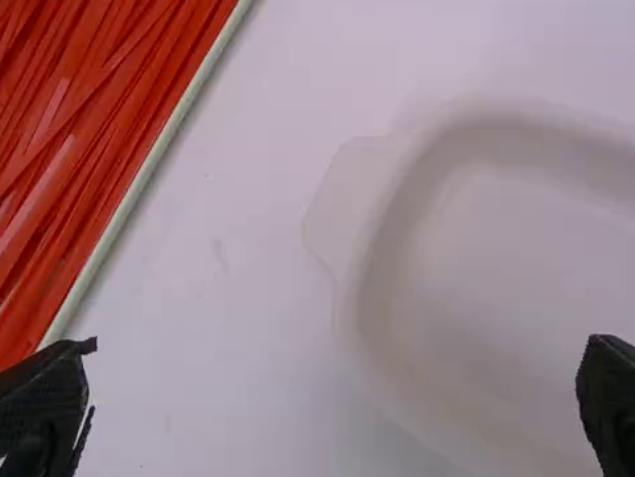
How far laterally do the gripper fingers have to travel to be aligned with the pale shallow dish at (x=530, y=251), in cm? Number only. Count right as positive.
9.0
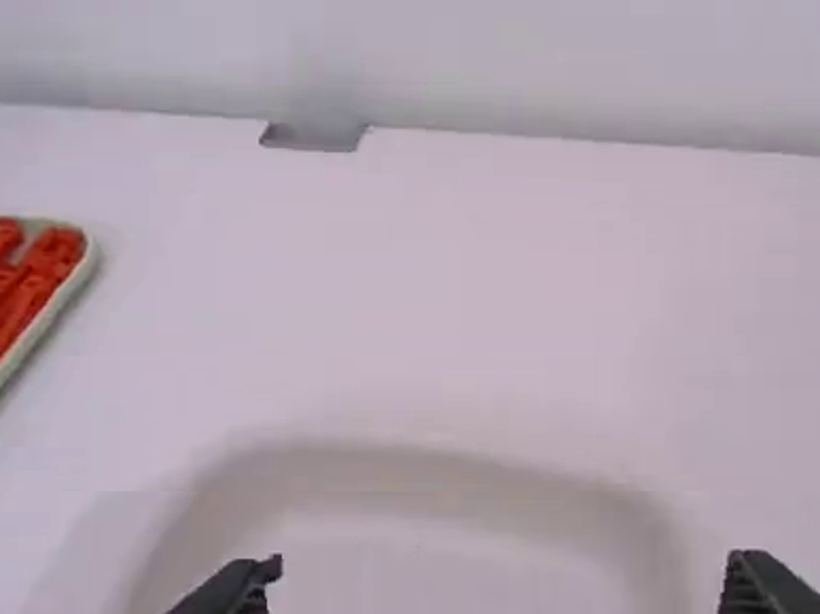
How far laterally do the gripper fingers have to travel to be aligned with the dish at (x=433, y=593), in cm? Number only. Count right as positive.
-2.5
